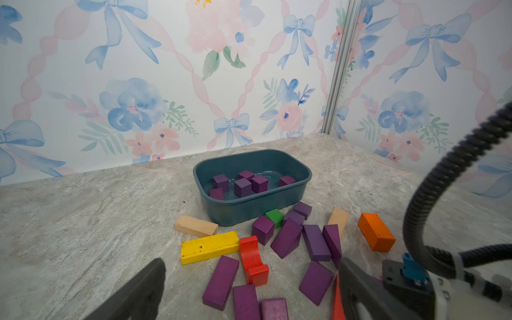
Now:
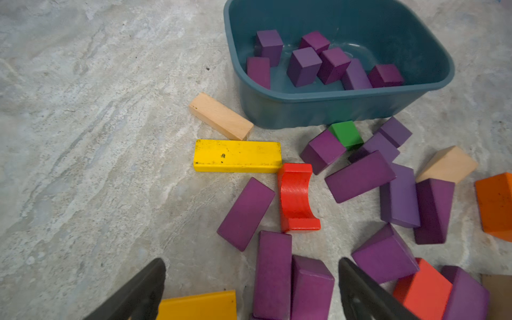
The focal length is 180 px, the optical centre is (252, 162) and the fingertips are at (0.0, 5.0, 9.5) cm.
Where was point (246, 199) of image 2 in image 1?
[219, 271]
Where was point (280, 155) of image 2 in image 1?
[238, 237]
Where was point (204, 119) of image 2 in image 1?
[184, 230]
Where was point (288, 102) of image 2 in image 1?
[234, 203]
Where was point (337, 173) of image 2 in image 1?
[275, 239]
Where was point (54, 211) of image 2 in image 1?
out of view
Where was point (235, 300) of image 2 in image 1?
out of view
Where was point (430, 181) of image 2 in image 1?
[325, 227]
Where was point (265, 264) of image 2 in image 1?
[239, 308]
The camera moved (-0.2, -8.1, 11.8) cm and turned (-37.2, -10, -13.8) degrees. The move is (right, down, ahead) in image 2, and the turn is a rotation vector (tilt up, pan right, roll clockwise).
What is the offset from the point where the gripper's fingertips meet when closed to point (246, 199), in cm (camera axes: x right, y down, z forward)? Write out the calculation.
Same point in image 1: (219, 271)
Lens distortion: small, but non-square pixels can throw off triangulation
Estimated depth ≈ 16.7 cm
Right of the camera = (x - centre x) · depth / focal length = (246 - 252) · 16.7 / 180 = -0.6 cm
Down from the camera = (y - centre y) · depth / focal length = (199 - 162) · 16.7 / 180 = 3.4 cm
Offset = (right, down, depth) - fingertips = (-0.6, 3.4, 16.7) - (0.0, 5.0, 9.5) = (-0.6, -1.6, 7.2) cm
Between the fingers? no
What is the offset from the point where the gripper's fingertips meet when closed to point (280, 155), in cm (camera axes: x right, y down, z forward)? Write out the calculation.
Same point in image 1: (238, 237)
Lens distortion: small, but non-square pixels can throw off triangulation
Estimated depth ≈ 18.7 cm
Right of the camera ≈ 3.0 cm
Down from the camera ≈ -0.6 cm
Offset = (right, down, depth) - fingertips = (3.0, -0.6, 18.7) - (0.0, 5.0, 9.5) = (3.0, -5.6, 9.2) cm
Between the fingers? no
